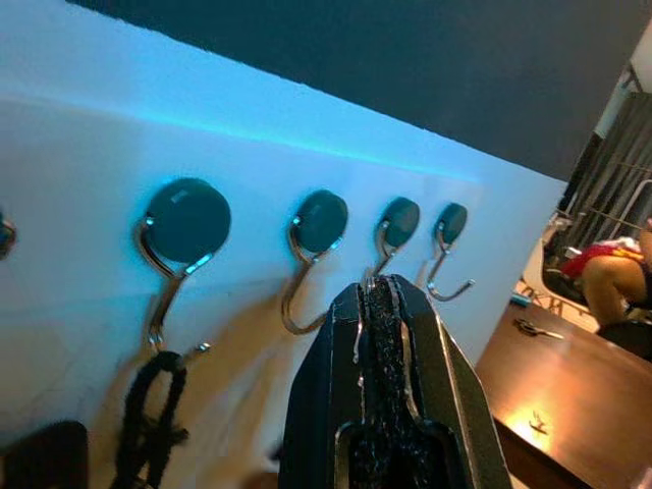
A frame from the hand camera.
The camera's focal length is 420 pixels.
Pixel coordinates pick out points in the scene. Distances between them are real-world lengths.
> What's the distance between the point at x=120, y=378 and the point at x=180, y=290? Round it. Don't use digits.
Two centimetres.
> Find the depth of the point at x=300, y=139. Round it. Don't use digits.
Ten centimetres.
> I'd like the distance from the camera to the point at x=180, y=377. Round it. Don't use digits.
Nine centimetres.
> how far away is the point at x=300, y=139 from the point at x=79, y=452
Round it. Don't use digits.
Eight centimetres.
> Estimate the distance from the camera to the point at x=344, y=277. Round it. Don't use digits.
Thirteen centimetres.
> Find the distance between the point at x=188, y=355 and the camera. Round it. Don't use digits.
Nine centimetres.
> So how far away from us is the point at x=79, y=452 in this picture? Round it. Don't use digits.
Nine centimetres.
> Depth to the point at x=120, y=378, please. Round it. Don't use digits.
Nine centimetres.
